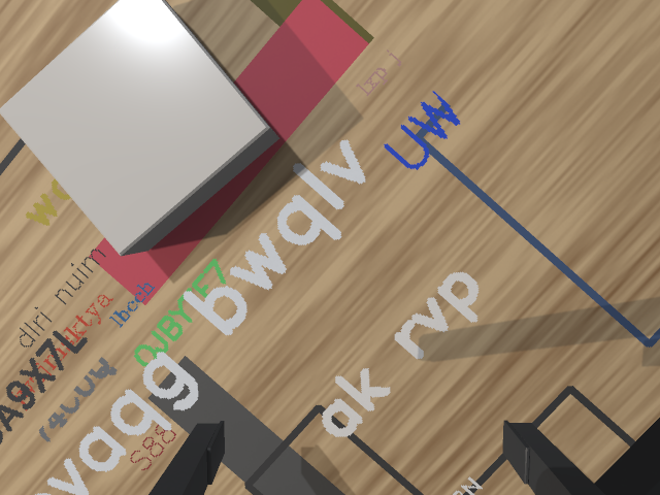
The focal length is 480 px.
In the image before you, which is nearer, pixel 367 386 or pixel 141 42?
pixel 141 42

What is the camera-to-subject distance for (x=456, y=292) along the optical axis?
174 millimetres

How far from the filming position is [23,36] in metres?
0.173

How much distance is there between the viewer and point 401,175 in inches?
6.76

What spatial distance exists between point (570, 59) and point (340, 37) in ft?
0.263

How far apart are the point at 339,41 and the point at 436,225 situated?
73 millimetres

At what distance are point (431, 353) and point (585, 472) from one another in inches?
2.83

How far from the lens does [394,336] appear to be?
176 mm

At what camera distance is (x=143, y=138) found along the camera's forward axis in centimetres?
15.1

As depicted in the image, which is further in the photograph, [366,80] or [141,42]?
[366,80]

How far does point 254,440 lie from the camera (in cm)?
18.1

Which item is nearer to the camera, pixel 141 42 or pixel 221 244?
pixel 141 42

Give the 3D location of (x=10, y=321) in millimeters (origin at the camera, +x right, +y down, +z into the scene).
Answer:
(-120, 28, 181)

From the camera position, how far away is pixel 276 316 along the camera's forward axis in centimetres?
17.7

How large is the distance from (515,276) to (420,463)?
77 millimetres

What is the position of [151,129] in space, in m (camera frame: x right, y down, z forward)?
(-0.056, -0.037, 0.151)

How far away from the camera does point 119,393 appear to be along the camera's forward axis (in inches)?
7.15
